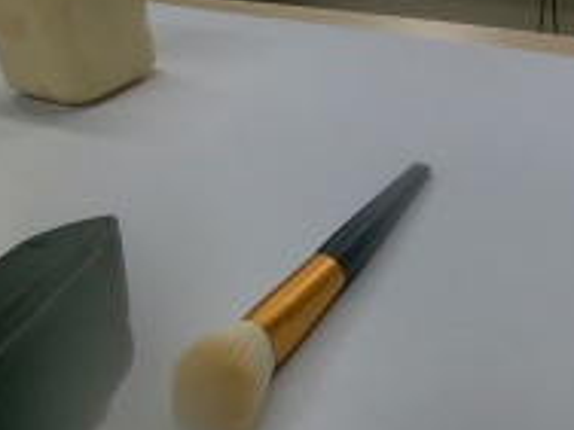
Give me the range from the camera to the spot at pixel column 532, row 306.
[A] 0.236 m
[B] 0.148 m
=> [A]
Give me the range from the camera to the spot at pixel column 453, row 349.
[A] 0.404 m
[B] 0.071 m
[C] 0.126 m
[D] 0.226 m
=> [D]
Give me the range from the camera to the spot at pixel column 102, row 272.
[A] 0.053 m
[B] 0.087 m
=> [B]
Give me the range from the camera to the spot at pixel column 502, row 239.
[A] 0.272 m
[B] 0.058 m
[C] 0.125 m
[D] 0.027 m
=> [A]
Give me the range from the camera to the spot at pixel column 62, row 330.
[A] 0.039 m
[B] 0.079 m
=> [B]
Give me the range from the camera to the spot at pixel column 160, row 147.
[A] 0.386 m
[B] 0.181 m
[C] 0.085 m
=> [A]
